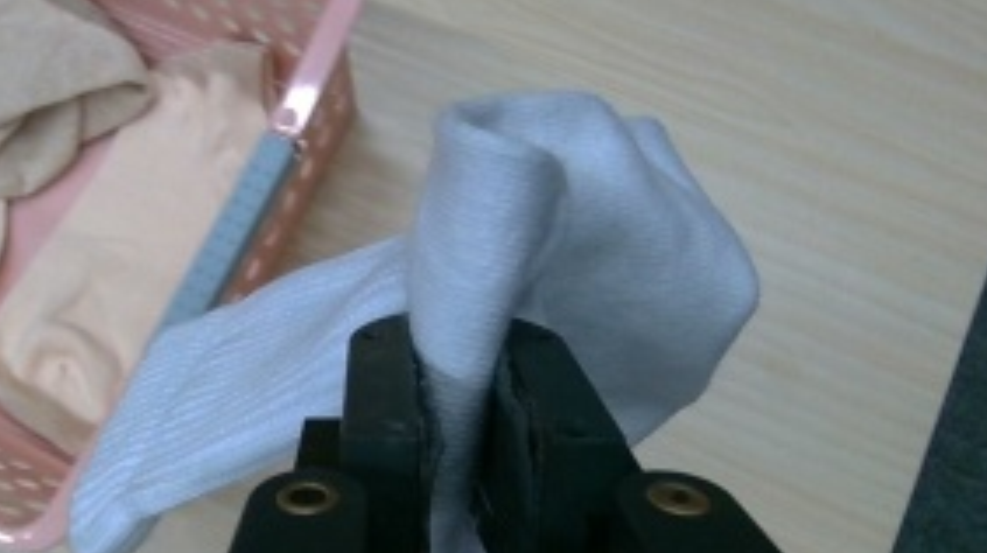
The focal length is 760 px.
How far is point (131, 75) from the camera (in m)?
0.313
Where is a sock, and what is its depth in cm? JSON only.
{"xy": [89, 299], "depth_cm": 31.0}
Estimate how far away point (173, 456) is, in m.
0.141
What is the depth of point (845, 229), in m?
0.293
